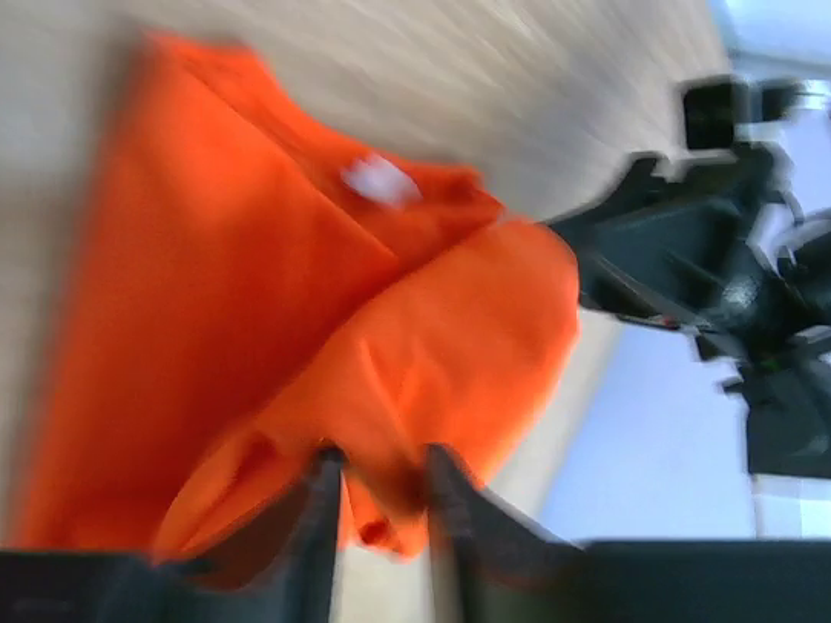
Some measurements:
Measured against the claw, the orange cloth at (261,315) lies left.
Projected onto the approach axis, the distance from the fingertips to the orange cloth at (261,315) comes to 0.073 m.
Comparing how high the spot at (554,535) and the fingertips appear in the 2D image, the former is lower.
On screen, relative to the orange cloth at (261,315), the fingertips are lower.
